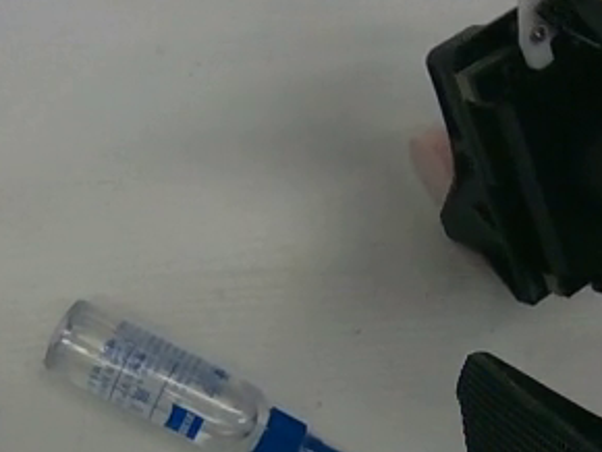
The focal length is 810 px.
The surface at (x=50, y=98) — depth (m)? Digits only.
0.362

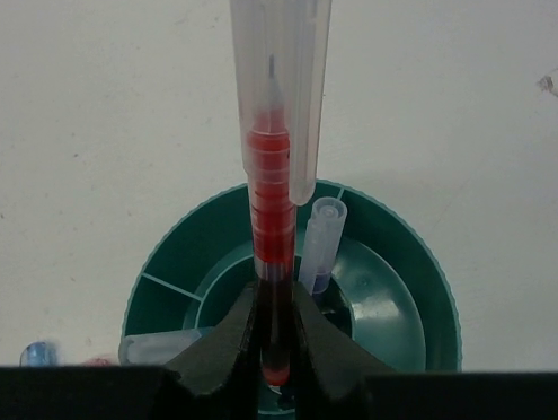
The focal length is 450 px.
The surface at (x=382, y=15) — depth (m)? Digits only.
0.360

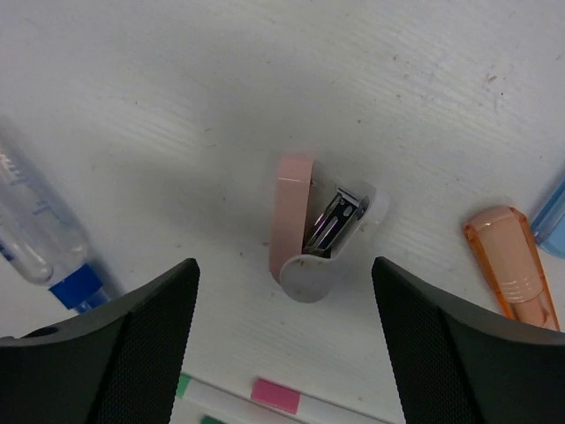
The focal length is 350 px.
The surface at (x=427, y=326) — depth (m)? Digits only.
0.097

